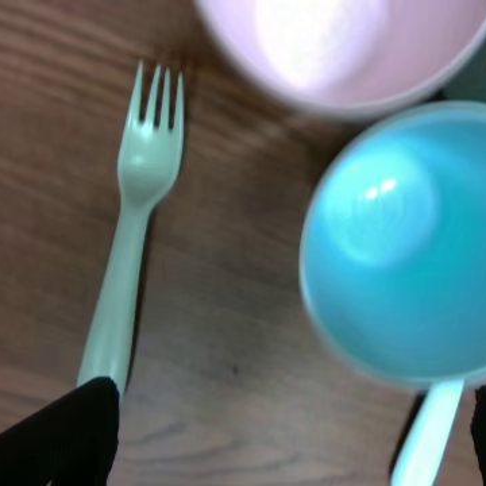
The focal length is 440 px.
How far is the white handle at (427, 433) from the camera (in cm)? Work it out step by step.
Actual span ≈ 1.9 cm
Edges: (411, 428), (447, 440)
Span in pixels = sqrt((447 - 411)^2 + (440 - 428)^2) = 38 px
Distance from the camera = focal length * actual span / span in pixels = 440 * 1.9 / 38 = 22.0 cm
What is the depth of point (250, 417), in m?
0.22
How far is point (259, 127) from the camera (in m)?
0.19
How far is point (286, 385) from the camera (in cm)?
21.5
